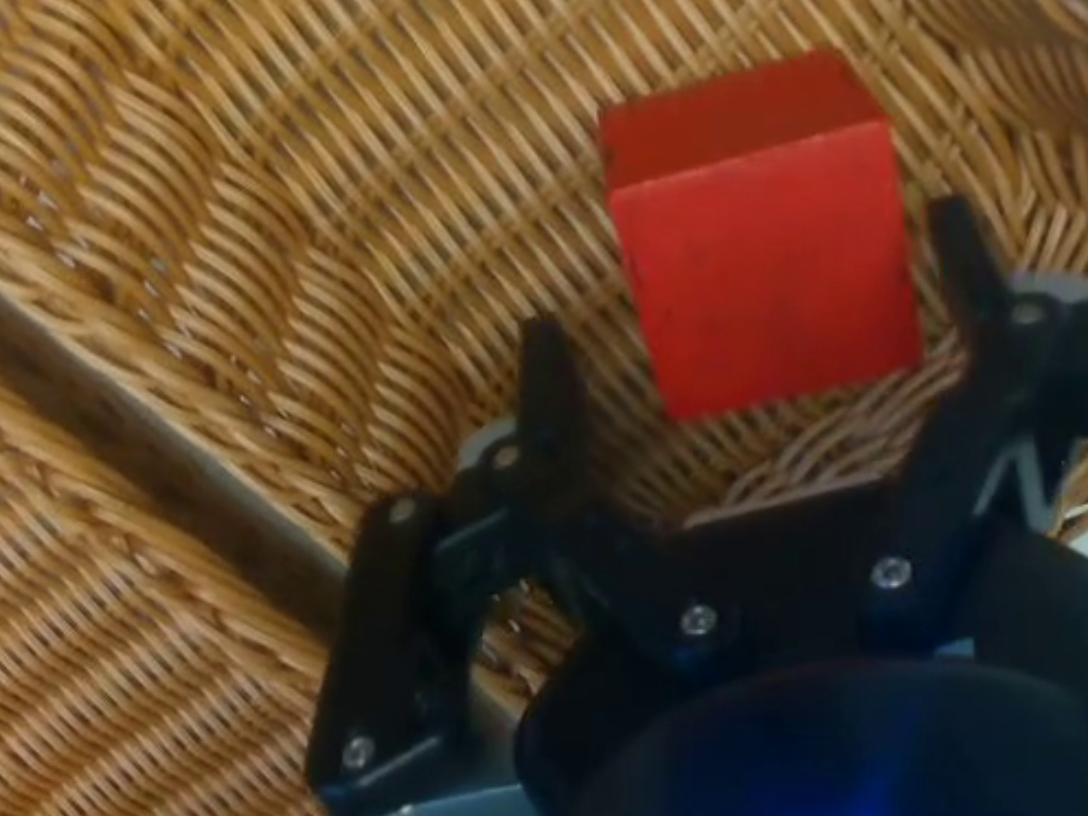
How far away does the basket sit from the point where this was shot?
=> 266 millimetres
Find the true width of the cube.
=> 50 millimetres
